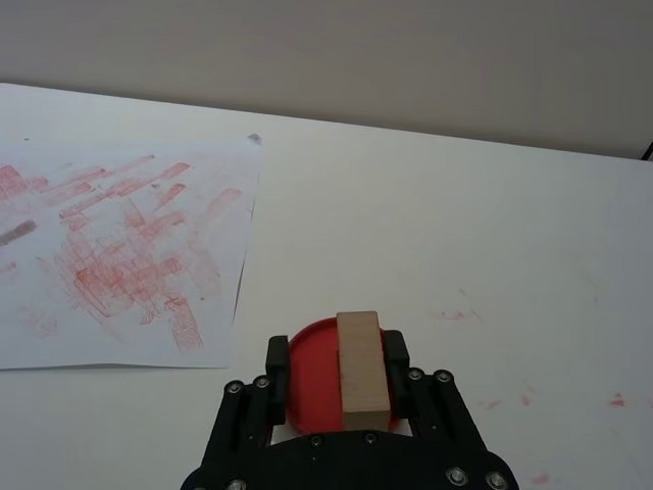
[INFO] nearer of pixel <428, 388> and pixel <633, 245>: Pixel <428, 388>
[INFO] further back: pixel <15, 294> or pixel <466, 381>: Pixel <15, 294>
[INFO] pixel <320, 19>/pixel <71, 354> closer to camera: Pixel <71, 354>
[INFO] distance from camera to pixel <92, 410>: 7.4 inches
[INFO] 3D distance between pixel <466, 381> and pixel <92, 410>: 7.1 inches
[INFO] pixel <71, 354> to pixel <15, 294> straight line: 2.5 inches
